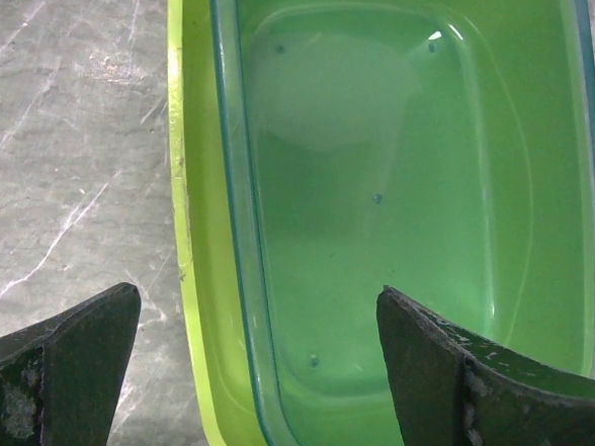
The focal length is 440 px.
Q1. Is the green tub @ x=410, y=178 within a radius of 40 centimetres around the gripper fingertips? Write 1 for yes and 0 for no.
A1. 1

